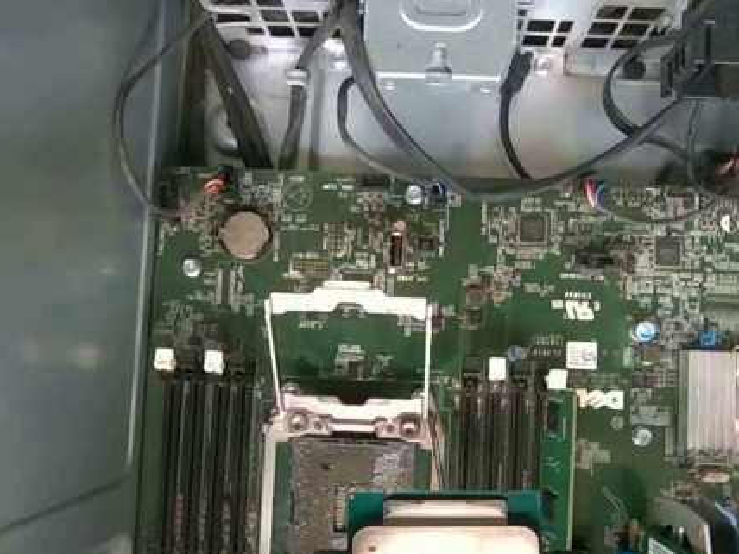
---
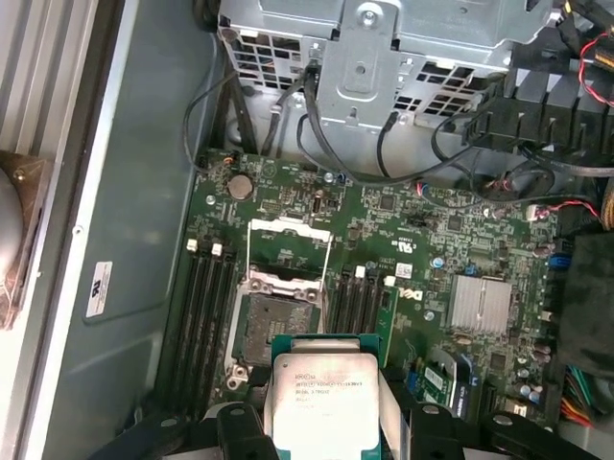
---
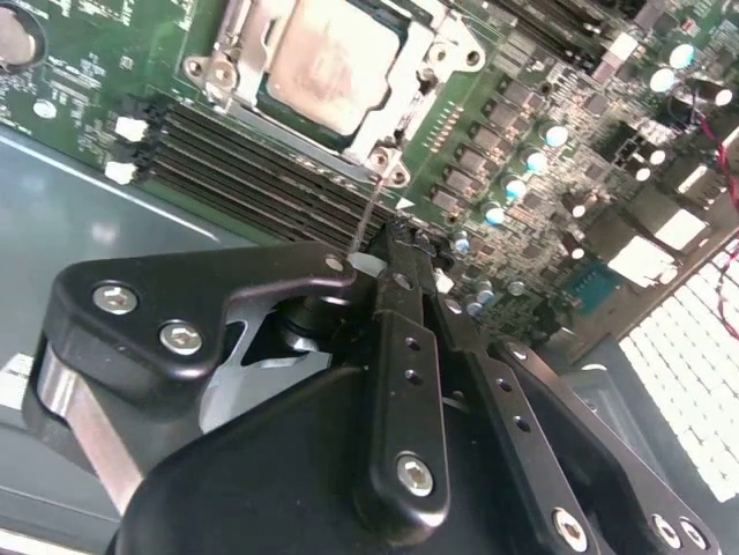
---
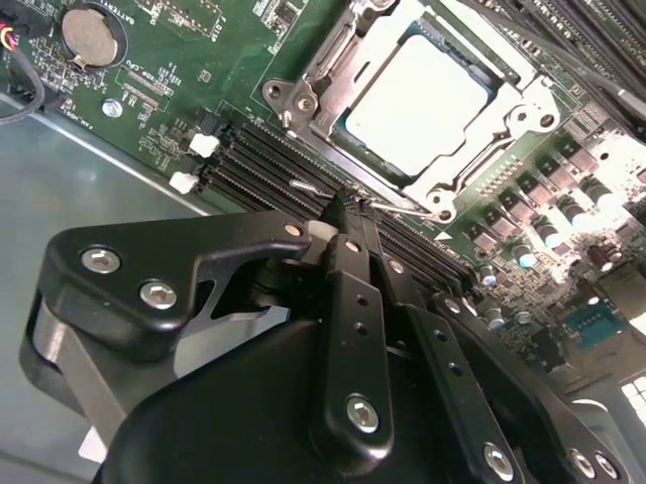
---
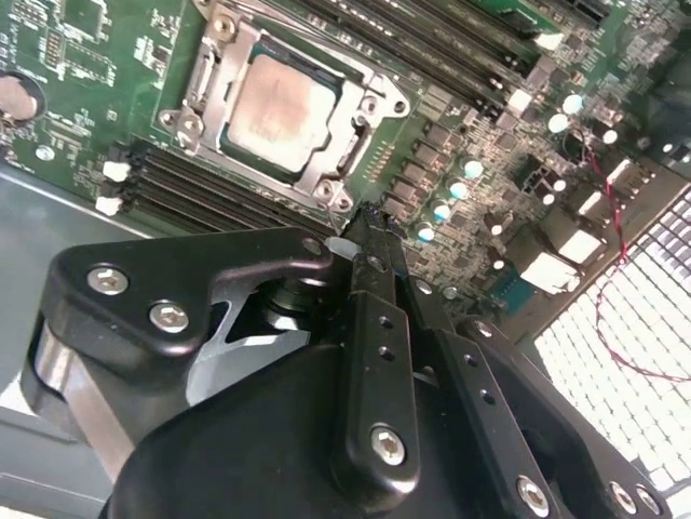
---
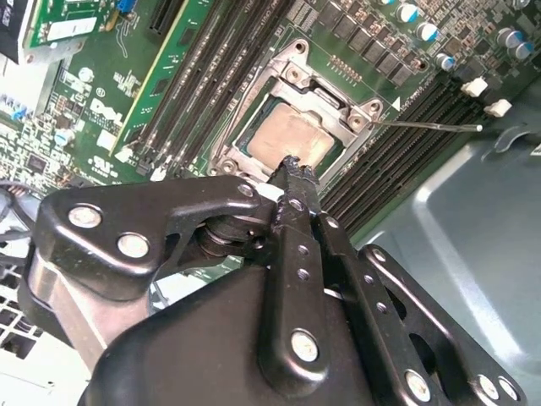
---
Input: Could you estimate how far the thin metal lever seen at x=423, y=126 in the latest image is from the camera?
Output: about 7.9 in
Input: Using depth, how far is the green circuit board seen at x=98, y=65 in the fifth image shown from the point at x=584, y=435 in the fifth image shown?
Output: about 9.0 in
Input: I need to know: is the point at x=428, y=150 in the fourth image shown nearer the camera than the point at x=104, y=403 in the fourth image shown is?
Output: no
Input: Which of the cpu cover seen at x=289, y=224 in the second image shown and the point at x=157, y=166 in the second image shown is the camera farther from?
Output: the cpu cover seen at x=289, y=224 in the second image shown
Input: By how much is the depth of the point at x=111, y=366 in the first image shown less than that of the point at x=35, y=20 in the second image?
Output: 3.7 in
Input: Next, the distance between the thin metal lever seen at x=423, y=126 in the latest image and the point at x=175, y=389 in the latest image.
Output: about 7.8 in
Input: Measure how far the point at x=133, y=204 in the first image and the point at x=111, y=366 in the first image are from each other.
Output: about 2.6 in
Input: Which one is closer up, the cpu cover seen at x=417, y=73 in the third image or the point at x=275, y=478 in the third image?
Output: the point at x=275, y=478 in the third image
